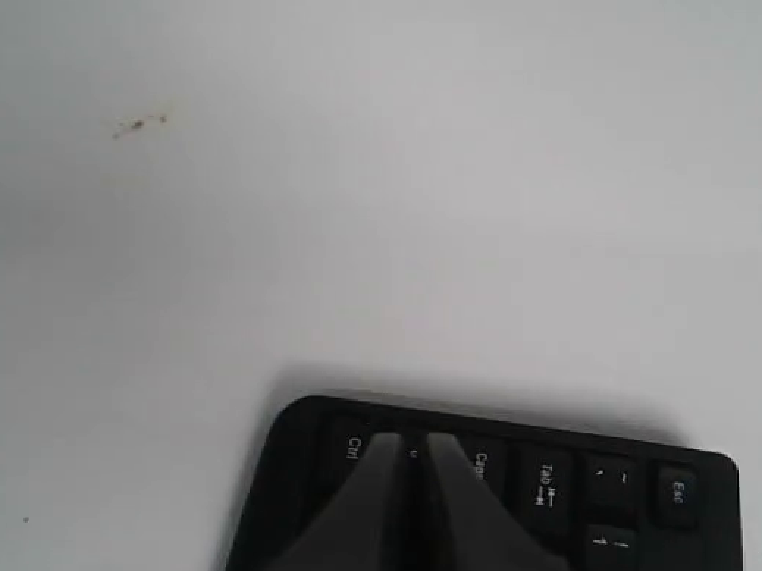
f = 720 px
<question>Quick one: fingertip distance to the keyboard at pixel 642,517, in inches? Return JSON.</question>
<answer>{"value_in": 4.4}</answer>
